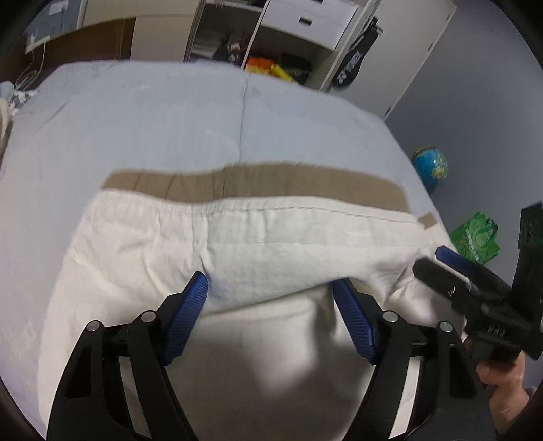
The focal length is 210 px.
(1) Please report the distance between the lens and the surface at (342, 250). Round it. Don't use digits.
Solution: twelve centimetres
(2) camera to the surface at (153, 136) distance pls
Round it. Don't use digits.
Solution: twenty-eight centimetres
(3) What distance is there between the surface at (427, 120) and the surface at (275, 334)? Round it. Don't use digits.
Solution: two hundred ten centimetres
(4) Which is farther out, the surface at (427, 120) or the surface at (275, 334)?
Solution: the surface at (427, 120)
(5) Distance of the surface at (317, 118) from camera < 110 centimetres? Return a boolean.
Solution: true
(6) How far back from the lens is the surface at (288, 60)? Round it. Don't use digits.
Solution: one hundred twenty-nine centimetres
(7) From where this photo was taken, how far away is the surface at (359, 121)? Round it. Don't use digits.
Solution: sixty-three centimetres
